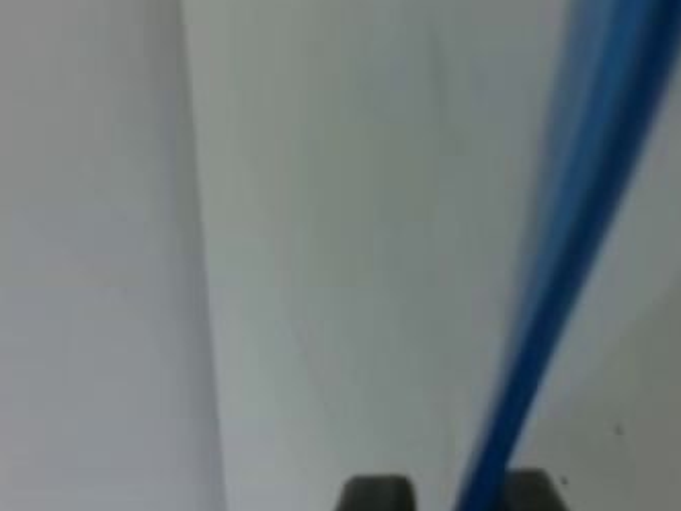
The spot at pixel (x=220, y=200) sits 467 mm from the camera.
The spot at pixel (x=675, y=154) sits 266 mm from the camera.
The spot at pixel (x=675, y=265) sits 278 mm from the camera.
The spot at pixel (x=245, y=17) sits 405 mm from the camera.
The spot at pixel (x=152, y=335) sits 472 mm from the camera.
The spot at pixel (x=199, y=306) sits 480 mm from the camera.
